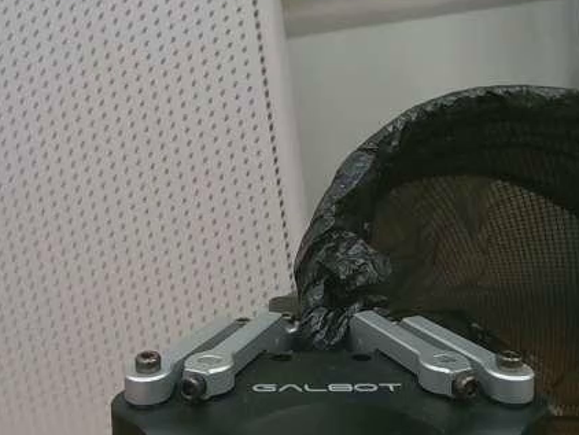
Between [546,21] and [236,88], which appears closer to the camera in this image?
[236,88]

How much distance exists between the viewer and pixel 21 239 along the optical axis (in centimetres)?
69.2

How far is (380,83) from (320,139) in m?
0.177

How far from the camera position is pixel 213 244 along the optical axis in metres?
0.687

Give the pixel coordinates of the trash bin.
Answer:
[554,258]

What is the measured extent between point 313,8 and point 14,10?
2.135 feet

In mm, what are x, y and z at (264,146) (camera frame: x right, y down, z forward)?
(-31, -88, 661)

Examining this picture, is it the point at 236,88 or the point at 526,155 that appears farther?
the point at 236,88

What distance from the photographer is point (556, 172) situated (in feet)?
0.823

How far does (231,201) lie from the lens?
2.216 ft

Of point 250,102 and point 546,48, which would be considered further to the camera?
point 546,48

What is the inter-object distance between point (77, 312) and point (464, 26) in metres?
0.926

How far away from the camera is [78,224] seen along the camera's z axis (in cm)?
68.5

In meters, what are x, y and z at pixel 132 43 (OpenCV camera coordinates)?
(-0.190, -0.211, 0.639)

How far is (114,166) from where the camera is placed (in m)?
0.669

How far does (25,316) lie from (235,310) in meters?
0.278

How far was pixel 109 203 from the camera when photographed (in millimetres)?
679

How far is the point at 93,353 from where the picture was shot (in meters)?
0.720
